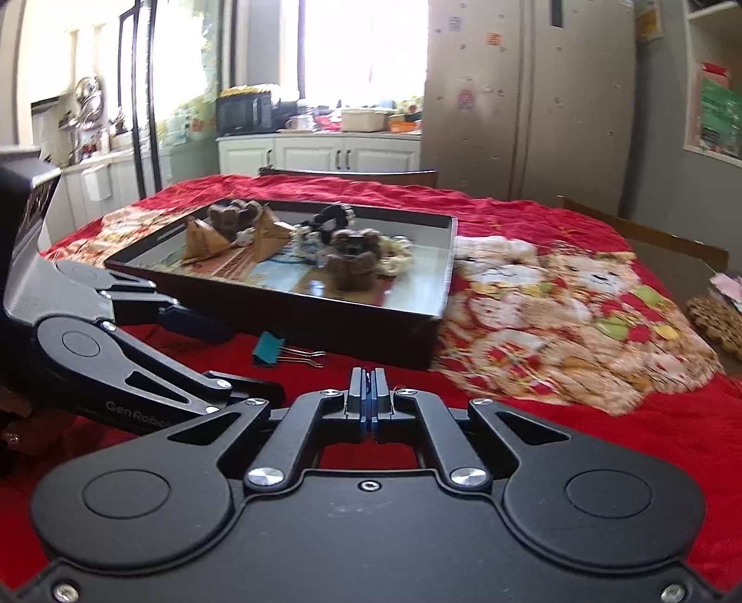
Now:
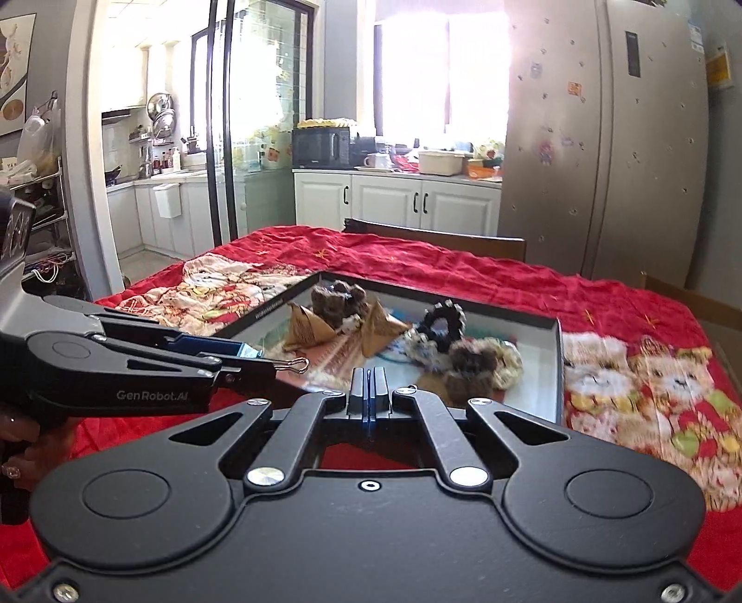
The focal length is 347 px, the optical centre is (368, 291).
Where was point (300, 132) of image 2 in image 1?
[223, 101]
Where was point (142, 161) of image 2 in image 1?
[71, 148]
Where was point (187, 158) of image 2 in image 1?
[115, 139]
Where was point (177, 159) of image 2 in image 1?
[106, 141]
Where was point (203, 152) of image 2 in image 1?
[130, 131]
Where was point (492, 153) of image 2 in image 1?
[414, 108]
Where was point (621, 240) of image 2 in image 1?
[545, 182]
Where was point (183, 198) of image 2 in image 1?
[112, 179]
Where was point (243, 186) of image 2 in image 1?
[169, 159]
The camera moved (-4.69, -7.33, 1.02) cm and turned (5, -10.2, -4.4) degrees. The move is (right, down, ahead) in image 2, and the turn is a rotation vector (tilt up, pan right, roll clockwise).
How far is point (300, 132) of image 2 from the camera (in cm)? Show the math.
Match in image 1: (223, 101)
Lens distortion: too large to triangulate
Depth ~ 208.1 cm
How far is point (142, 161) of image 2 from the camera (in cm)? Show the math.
Match in image 1: (71, 148)
Lens distortion: too large to triangulate
Depth ~ 316.4 cm
